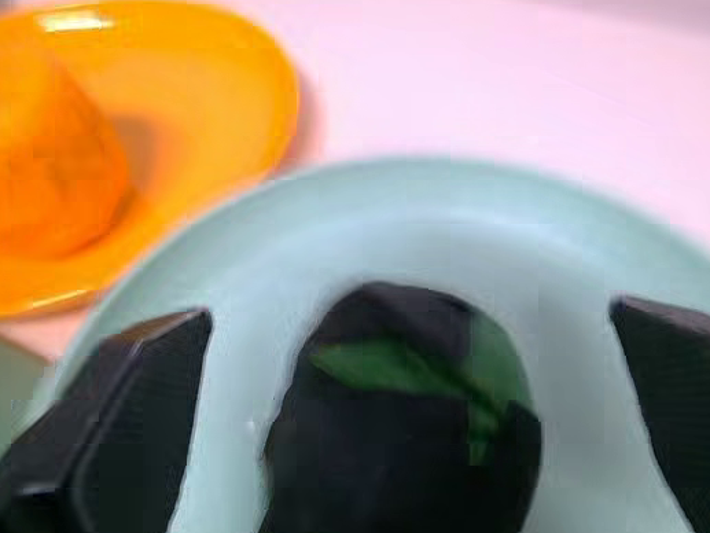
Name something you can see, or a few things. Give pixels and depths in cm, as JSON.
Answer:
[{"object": "mint plate", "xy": [610, 249], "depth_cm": 17.1}]

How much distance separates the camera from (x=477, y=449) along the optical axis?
0.095 metres

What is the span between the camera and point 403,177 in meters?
0.191

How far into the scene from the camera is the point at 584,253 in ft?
0.566

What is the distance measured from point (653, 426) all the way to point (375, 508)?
47 mm

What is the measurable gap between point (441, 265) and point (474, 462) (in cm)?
9.0

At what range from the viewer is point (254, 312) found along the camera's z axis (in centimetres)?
16.5

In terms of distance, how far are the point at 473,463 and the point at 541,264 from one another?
96 mm

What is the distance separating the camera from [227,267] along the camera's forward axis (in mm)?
172

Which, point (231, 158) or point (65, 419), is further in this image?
point (231, 158)

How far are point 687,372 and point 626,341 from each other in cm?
1.8

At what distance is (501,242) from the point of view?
0.181 metres

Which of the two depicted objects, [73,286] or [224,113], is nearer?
[73,286]

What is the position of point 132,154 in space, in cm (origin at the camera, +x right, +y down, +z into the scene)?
(-9.4, -4.7, 23.0)

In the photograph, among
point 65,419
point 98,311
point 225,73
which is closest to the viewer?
point 65,419

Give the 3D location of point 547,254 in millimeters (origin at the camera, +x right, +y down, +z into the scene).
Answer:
(62, -4, 176)

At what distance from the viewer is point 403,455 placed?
9.2 cm

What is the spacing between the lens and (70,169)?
172mm
